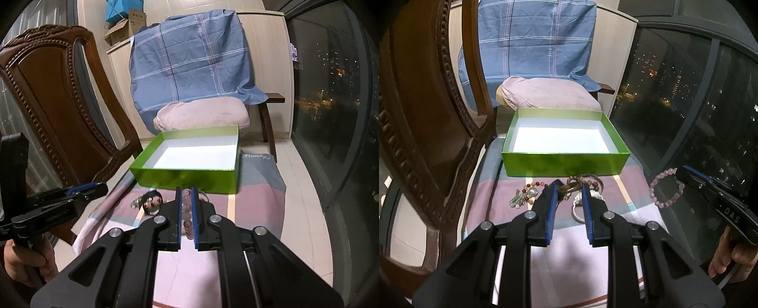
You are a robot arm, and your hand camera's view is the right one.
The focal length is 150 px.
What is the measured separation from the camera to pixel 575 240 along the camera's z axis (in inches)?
8.58

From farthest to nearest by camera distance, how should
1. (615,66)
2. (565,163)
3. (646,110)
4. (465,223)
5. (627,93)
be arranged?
(627,93), (615,66), (646,110), (565,163), (465,223)

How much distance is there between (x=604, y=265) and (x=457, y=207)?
250mm

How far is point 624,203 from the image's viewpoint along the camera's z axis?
28.8 centimetres

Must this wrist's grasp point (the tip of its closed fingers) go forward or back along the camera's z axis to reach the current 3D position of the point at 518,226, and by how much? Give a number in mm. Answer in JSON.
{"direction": "back", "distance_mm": 62}

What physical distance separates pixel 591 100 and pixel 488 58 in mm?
753

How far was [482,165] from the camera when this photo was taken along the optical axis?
275mm

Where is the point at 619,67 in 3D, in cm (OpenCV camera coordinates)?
(43.4, -70.0, 103.0)

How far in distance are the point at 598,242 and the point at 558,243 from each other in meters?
0.186

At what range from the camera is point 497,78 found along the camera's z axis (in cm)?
73.2

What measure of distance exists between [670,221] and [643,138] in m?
0.636

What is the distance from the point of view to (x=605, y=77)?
1.074 m

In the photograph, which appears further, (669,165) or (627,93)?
(627,93)

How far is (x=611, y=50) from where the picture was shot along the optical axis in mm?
920

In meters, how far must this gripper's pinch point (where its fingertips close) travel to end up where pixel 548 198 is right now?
0.034

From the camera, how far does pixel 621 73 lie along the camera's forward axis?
3.517 feet

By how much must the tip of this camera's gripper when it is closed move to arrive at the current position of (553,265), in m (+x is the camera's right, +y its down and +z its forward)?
(-0.023, 0.149, 0.047)

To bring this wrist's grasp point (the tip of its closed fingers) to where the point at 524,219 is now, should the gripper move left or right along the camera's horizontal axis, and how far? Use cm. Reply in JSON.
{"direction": "left", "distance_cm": 2.5}

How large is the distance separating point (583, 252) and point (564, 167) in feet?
0.566

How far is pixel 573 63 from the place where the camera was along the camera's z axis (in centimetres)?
91.6

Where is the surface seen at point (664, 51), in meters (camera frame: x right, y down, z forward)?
(0.647, -0.664, 0.648)

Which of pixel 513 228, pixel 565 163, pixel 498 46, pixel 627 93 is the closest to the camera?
pixel 513 228

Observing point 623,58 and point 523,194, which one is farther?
point 623,58

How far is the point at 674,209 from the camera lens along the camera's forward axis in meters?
0.734

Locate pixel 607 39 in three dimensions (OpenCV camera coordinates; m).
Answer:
(0.304, -0.854, 0.852)

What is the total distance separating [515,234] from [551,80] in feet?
2.351
